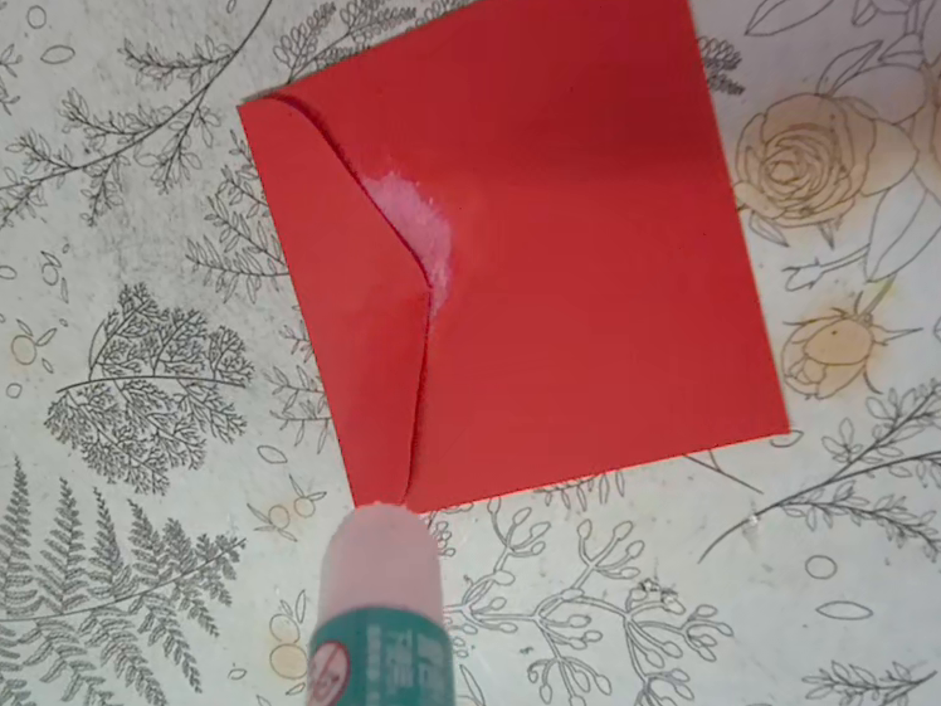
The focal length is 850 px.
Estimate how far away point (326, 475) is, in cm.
22.6
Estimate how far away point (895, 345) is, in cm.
17.4
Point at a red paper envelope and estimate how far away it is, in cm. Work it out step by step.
Pixel: (492, 170)
Edges: (292, 280), (729, 175)
Apparent span = sqrt((729 - 292)**2 + (280 - 175)**2) = 449 px
Actual span ~ 10.3 cm
Distance from the camera = focal length * actual span / apparent span = 850 * 10.3 / 449 = 19.5 cm
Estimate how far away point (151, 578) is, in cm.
25.1
